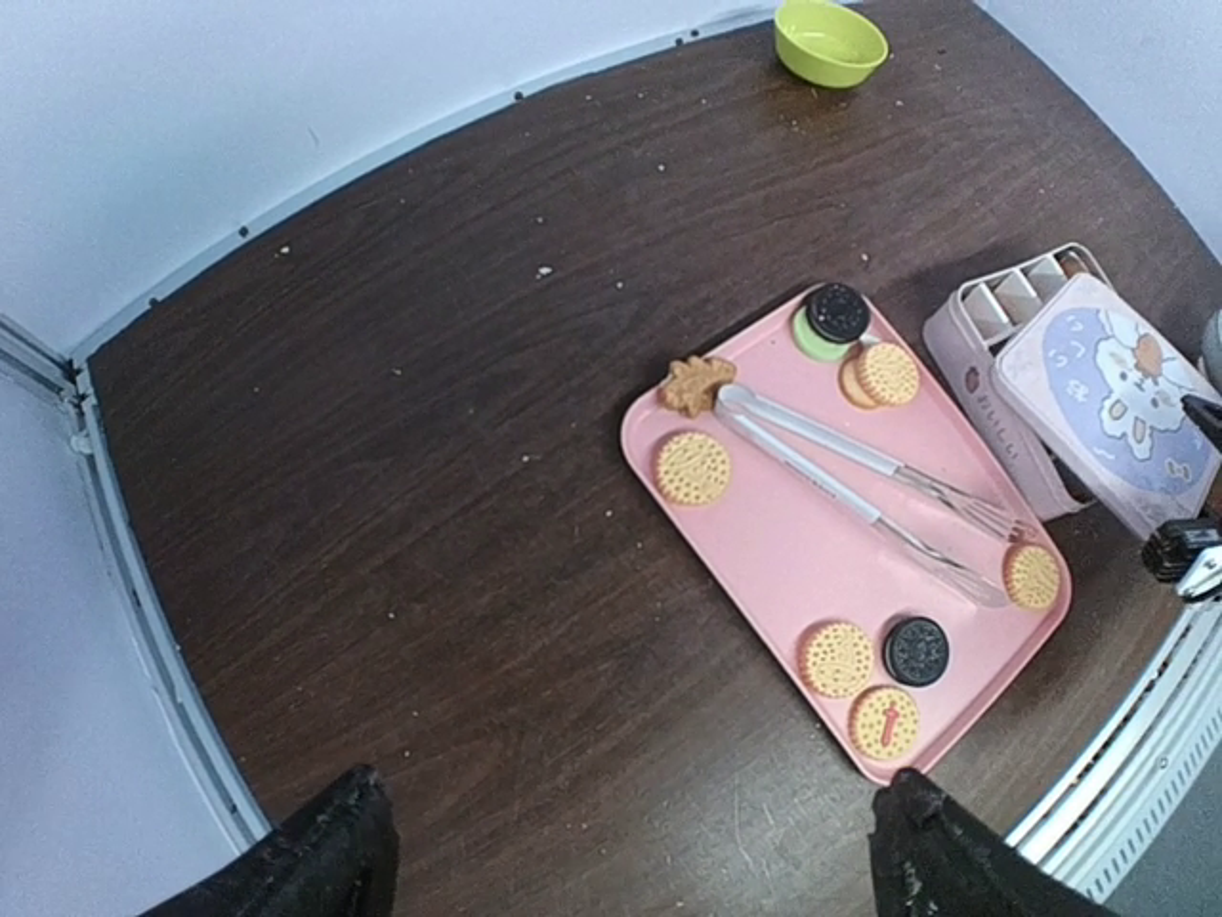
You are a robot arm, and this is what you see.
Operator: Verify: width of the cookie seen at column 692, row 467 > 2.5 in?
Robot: no
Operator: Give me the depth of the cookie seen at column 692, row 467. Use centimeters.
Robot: The cookie seen at column 692, row 467 sits about 39.9 cm away.
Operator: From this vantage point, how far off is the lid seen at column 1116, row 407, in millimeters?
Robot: Its depth is about 350 mm.
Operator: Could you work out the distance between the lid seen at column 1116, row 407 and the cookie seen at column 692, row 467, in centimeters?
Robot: Around 29.9 cm.
